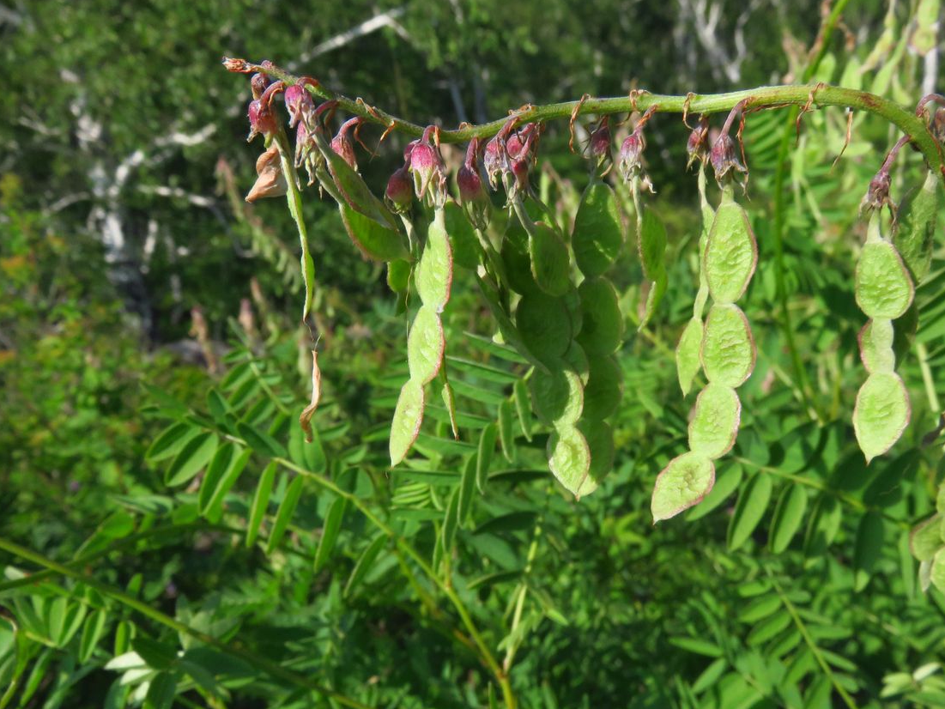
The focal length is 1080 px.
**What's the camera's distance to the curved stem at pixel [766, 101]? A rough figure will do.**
10 centimeters

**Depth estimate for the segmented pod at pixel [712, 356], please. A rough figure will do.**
10 centimeters

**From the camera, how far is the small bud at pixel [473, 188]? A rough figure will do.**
10 centimeters

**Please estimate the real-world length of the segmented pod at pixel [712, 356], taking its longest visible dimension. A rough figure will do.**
3 centimeters

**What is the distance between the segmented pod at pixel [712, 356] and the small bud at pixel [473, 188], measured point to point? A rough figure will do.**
3 centimeters

